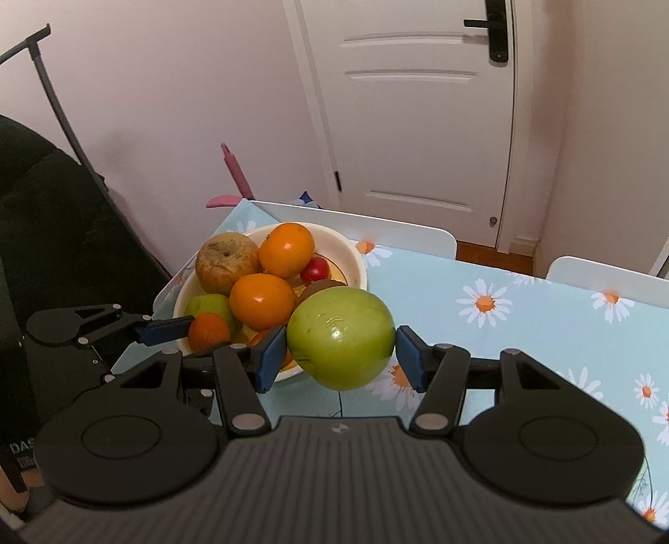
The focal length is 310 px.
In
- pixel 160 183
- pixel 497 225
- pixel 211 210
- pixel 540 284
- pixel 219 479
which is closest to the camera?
pixel 219 479

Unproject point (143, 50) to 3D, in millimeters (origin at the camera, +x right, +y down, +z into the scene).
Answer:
(-496, -527, 545)

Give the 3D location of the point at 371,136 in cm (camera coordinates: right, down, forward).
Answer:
(13.6, -50.1, 122.5)

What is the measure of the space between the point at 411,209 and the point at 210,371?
1393mm

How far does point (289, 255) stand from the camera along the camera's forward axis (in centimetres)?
28.5

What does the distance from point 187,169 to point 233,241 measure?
63.8 centimetres

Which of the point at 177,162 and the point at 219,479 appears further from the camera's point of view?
the point at 177,162

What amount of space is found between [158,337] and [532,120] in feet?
3.848

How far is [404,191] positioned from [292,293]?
1.170 m

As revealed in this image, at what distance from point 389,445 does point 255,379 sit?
0.057 m

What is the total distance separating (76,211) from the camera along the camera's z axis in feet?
1.382

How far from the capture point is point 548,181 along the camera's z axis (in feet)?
3.200

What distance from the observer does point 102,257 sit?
0.470 metres

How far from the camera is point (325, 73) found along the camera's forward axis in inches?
43.10

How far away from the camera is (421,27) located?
81.5cm

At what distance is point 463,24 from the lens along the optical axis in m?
0.742

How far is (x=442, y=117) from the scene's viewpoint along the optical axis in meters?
1.026

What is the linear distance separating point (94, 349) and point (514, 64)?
1.171 m

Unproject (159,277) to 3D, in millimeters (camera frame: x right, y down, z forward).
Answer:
(-397, 45, 610)

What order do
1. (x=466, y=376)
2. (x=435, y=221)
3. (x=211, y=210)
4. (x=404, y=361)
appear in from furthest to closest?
(x=435, y=221), (x=211, y=210), (x=404, y=361), (x=466, y=376)

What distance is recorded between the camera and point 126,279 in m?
0.522

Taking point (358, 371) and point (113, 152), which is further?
point (113, 152)

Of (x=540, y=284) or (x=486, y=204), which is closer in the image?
(x=540, y=284)
